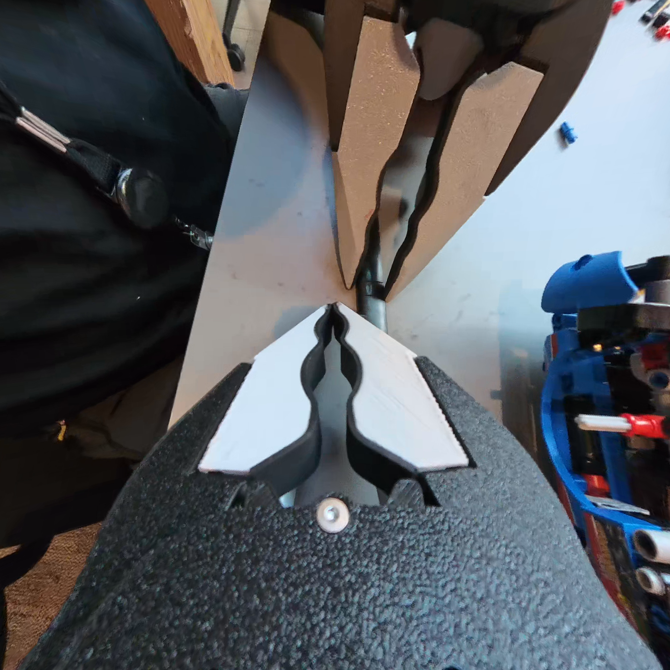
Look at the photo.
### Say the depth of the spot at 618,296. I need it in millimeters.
The camera is 96 mm from the spot at 618,296.

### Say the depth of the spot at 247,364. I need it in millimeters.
The camera is 95 mm from the spot at 247,364.

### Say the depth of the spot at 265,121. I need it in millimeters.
The camera is 186 mm from the spot at 265,121.

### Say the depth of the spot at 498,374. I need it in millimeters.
The camera is 153 mm from the spot at 498,374.

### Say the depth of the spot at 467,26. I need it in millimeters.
The camera is 104 mm from the spot at 467,26.

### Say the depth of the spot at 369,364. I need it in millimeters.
The camera is 95 mm from the spot at 369,364.

